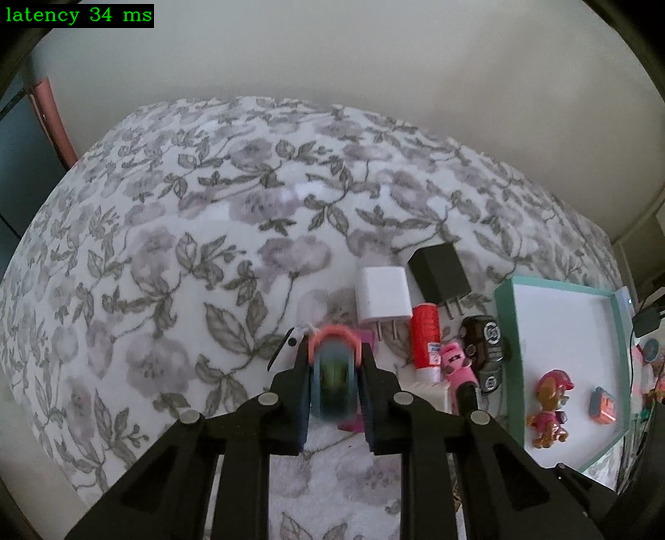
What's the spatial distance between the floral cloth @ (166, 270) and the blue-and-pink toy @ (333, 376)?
About 8.0 in
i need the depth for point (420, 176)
About 11.6 in
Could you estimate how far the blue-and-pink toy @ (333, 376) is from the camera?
About 3.9 in
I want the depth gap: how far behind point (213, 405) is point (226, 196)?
About 3.6 in
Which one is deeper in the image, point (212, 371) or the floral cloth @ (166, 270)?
The floral cloth @ (166, 270)
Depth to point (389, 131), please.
About 13.4 in
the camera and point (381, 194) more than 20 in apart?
No
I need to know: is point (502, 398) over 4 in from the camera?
Yes
